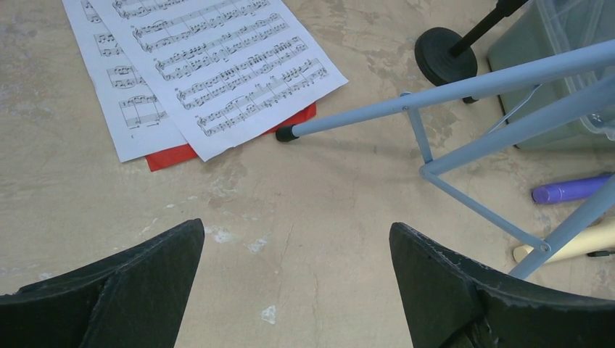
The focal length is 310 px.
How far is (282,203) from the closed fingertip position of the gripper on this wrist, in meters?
0.203

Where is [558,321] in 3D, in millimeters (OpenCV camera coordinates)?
(39, 23, 49)

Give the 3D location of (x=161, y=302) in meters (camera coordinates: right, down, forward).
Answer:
(-0.051, 0.043, 0.106)

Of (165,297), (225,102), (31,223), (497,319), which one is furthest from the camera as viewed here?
(225,102)

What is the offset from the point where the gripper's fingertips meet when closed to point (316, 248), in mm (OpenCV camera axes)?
(13, 56, 199)

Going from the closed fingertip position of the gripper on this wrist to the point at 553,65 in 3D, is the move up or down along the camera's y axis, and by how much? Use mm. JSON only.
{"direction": "up", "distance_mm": 94}

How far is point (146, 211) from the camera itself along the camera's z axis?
0.303 m

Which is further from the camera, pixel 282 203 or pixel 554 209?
pixel 554 209

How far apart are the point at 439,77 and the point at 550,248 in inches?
11.32

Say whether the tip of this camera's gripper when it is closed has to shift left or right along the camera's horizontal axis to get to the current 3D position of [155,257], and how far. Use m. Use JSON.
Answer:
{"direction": "left", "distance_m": 0.044}

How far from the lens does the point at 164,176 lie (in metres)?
0.317

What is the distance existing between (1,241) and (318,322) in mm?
293

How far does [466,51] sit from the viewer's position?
0.489 meters

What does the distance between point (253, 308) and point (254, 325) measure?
0.051 feet

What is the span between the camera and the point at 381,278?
0.362 metres

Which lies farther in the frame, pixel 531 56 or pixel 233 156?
pixel 531 56

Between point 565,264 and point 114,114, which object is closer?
point 114,114

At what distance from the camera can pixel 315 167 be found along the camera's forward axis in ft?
1.227

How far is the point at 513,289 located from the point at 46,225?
349mm

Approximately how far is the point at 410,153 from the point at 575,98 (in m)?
0.251

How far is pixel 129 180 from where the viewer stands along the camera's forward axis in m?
0.306

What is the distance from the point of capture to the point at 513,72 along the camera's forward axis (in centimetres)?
21.1

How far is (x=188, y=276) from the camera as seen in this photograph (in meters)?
0.130

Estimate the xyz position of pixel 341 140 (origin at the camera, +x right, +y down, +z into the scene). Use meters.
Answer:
(0.038, -0.044, 0.396)

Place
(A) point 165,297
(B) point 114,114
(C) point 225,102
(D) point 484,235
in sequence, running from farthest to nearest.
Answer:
1. (D) point 484,235
2. (C) point 225,102
3. (B) point 114,114
4. (A) point 165,297

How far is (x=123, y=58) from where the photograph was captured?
1.099 ft

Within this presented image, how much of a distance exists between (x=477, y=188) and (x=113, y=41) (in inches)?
19.45
